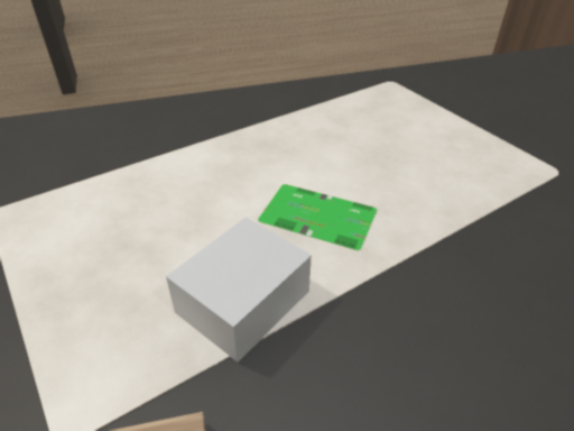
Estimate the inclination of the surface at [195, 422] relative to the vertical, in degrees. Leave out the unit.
90
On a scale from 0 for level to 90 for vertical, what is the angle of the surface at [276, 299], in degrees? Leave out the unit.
90
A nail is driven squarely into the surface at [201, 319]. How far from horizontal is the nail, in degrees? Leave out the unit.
0
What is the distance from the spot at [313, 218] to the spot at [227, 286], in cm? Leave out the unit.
12.2
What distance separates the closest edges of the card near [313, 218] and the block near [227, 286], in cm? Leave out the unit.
3.4
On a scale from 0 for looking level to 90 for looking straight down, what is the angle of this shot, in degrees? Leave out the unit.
41
